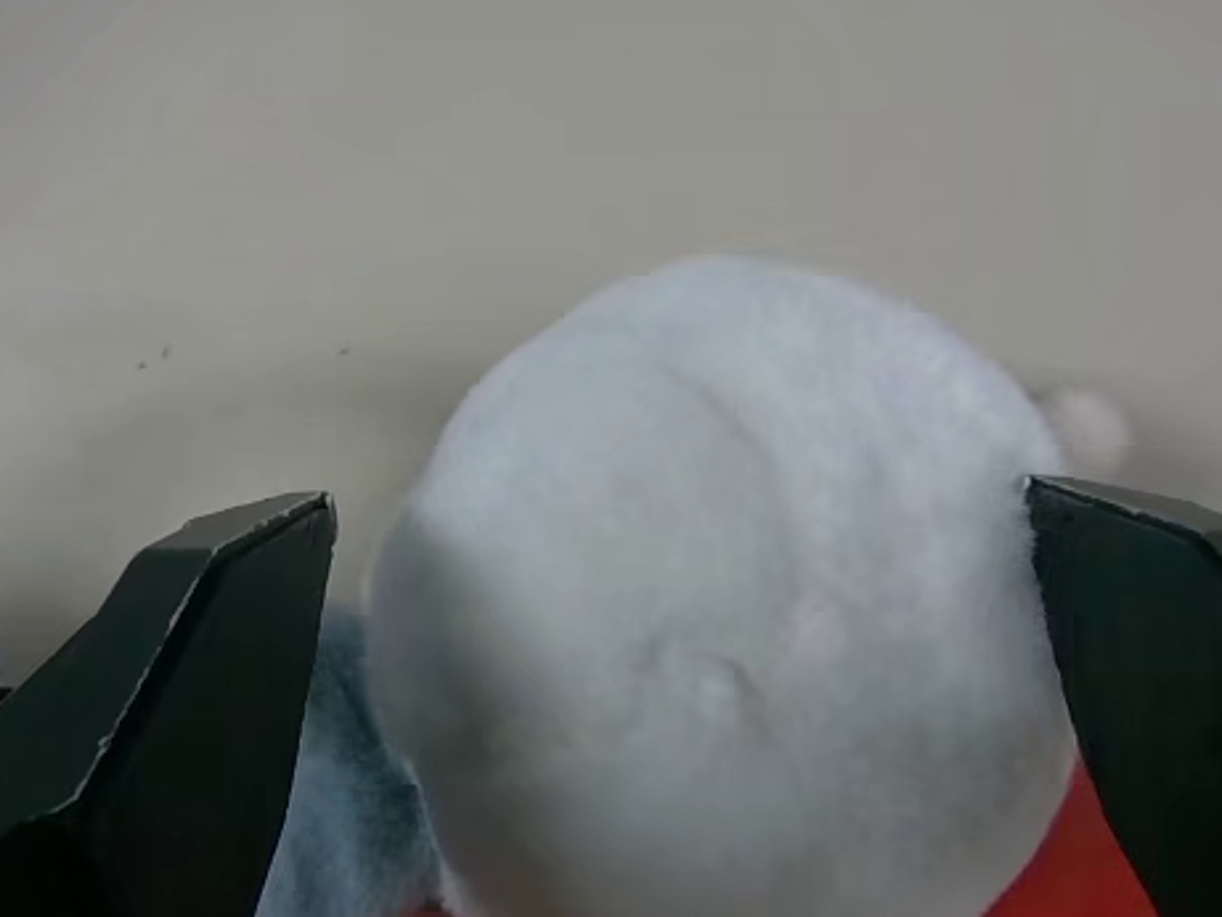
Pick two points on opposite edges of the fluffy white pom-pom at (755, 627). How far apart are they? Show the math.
Actual size ≈ 6.2 cm
Edges: (372, 645), (1039, 615)
Apparent size = √((1039 - 372)² + (645 - 615)²) = 668 px
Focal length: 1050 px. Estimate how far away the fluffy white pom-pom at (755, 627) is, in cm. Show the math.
Distance = focal length × actual size / apparent size = 1050 × 6.2 / 668 = 9.7 cm
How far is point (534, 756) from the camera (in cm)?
9.1
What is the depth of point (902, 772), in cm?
9.0
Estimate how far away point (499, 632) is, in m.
0.09
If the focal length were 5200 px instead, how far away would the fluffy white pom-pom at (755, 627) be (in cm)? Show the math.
Distance = focal length × actual size / apparent size = 5200 × 6.2 / 668 = 48.3 cm
